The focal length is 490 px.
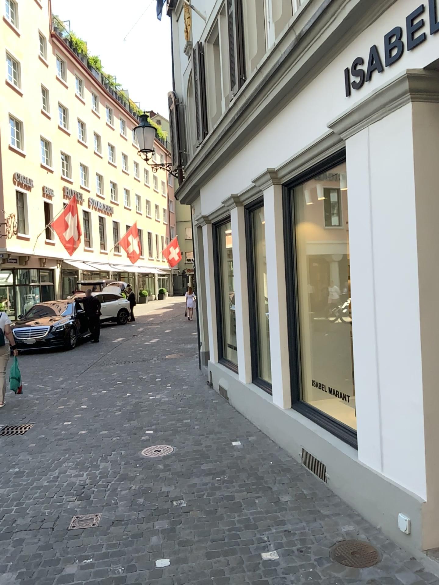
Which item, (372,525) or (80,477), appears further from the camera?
(80,477)

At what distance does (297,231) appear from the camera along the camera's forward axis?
480 cm

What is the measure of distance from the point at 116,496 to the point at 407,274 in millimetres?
2781

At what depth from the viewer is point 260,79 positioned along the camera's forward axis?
14.4ft

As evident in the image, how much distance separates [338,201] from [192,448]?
2833mm

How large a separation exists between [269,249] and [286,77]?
1.63m

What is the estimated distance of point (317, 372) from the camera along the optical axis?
4871 mm

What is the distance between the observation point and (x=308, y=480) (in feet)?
12.9

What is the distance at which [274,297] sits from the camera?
16.0 feet

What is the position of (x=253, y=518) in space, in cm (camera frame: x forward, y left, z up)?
(334, -23, -156)

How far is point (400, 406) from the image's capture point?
9.36 feet

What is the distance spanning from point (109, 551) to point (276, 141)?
3.55 meters

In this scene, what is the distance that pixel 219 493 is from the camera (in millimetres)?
3775

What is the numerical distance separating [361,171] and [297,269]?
1.80m

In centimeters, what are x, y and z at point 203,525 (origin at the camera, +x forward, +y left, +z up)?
(330, 11, -158)

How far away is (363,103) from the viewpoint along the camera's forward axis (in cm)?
297

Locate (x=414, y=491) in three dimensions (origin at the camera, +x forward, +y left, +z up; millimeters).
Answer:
(2734, -1081, -1121)

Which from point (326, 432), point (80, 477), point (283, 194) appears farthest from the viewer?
point (283, 194)

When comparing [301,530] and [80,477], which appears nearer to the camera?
[301,530]

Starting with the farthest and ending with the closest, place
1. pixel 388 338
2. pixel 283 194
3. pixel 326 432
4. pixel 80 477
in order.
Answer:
1. pixel 283 194
2. pixel 80 477
3. pixel 326 432
4. pixel 388 338

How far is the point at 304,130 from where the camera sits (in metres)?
3.93

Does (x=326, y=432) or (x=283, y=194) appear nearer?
(x=326, y=432)

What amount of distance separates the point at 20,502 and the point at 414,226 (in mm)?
3574
